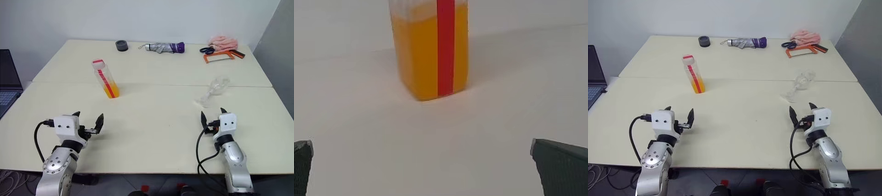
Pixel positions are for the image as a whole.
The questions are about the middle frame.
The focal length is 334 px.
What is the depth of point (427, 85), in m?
0.230
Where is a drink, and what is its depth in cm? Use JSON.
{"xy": [431, 49], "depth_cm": 21.3}
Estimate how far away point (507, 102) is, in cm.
22.8
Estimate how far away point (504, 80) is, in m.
0.249
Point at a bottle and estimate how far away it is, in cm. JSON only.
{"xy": [427, 8], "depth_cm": 19.7}
